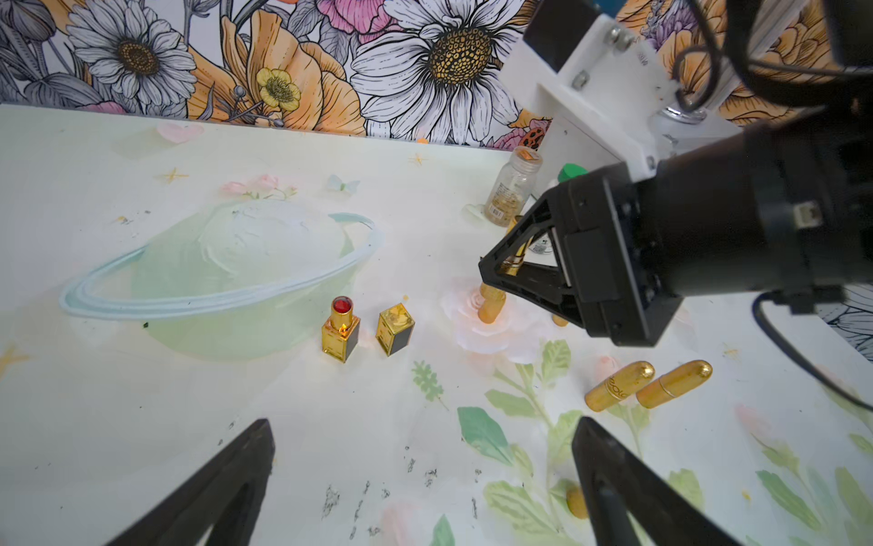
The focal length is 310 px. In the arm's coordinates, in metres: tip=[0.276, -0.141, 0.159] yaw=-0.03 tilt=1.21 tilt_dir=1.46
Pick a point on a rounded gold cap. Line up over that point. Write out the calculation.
Rounded gold cap: pixel (620, 386)
Spot straight below the gripper: (378, 505)
Gap right in the picture ≈ 0.194 m
Gap up in the picture ≈ 0.076 m
Picture right, in the arm's axes = (cos(yaw), sin(yaw)) = (cos(-0.03), sin(-0.03)) = (1.000, -0.030)
Picture up, in the arm's axes = (-sin(yaw), cos(yaw)) = (0.030, 1.000)
Move = gap right × picture right + gap up × picture up = 0.194 × (1.000, -0.030) + 0.076 × (0.030, 1.000) = (0.196, 0.070) m
New position = tip + move = (0.276, -0.141) + (0.196, 0.070) = (0.472, -0.071) m
Distance to move = √(0.196² + 0.070²) = 0.208 m
Lined up to begin with (within 0.02 m)? 0.208 ≥ 0.02, so no
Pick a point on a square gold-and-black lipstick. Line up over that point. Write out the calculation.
Square gold-and-black lipstick: pixel (342, 331)
Spot straight below the gripper: (378, 505)
Gap right in the picture ≈ -0.043 m
Gap up in the picture ≈ 0.100 m
Picture right, in the arm's axes = (cos(yaw), sin(yaw)) = (cos(-0.03), sin(-0.03)) = (1.000, -0.030)
Picture up, in the arm's axes = (-sin(yaw), cos(yaw)) = (0.030, 1.000)
Move = gap right × picture right + gap up × picture up = -0.043 × (1.000, -0.030) + 0.100 × (0.030, 1.000) = (-0.040, 0.101) m
New position = tip + move = (0.276, -0.141) + (-0.040, 0.101) = (0.236, -0.040) m
Distance to move = √((-0.040)² + 0.101²) = 0.109 m
Lined up to begin with (within 0.02 m)? 0.109 ≥ 0.02, so no
